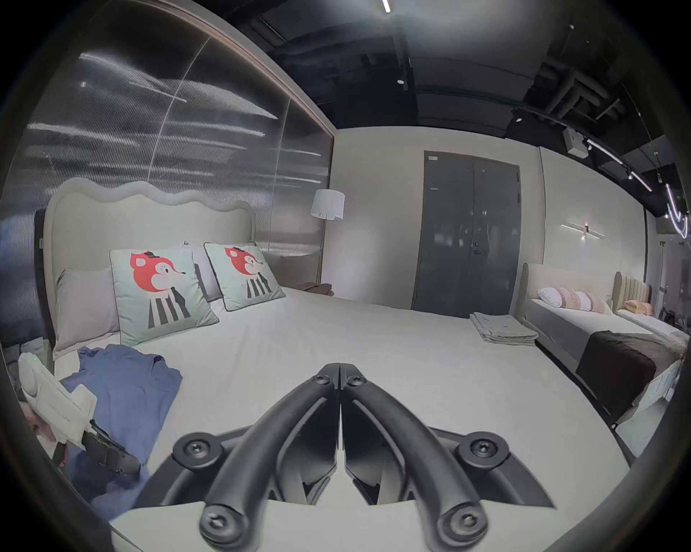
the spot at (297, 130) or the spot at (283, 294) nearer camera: The spot at (283, 294).
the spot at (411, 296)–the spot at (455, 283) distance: 2.1 feet.
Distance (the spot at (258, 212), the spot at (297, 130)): 3.9 feet.
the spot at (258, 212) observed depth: 5.5 feet.
